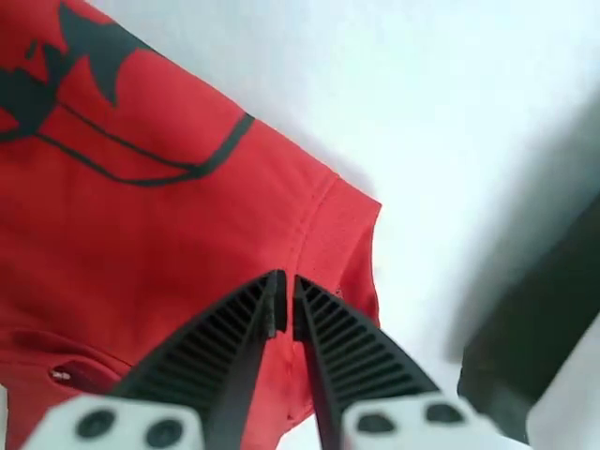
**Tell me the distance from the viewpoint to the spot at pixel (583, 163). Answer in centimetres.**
16.2 centimetres

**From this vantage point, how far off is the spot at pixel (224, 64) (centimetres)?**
15.0 centimetres

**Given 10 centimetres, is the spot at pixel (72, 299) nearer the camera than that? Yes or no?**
No

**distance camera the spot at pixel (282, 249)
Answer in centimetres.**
16.2 centimetres

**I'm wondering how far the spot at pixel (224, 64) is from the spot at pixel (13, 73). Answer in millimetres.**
73 millimetres

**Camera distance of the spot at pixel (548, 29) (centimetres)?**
14.7 centimetres

